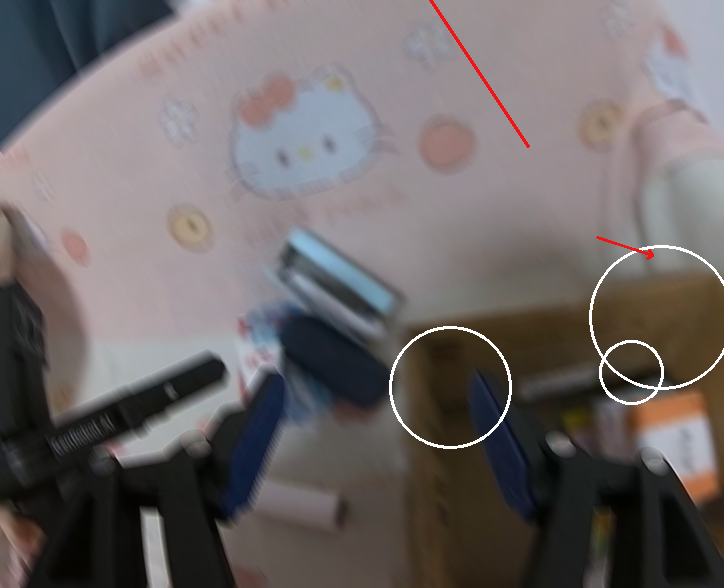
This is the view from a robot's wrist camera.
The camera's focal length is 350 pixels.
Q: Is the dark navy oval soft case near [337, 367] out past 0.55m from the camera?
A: No.
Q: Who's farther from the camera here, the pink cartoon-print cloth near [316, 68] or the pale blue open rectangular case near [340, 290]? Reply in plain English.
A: The pale blue open rectangular case is the more distant one.
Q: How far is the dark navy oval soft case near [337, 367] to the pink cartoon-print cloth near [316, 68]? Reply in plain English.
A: Roughly 0.355m in a straight line.
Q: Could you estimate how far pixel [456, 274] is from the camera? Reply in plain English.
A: Looks like 0.461m.
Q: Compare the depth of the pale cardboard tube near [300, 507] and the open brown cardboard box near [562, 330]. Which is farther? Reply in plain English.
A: It's the pale cardboard tube.
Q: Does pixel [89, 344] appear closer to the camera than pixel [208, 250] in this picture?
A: No.
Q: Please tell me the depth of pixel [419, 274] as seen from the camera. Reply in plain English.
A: Roughly 0.463m from the viewpoint.
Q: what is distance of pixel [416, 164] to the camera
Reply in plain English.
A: That's 0.385m.
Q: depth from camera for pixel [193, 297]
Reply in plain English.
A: 0.504m.
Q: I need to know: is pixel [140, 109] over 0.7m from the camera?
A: No.
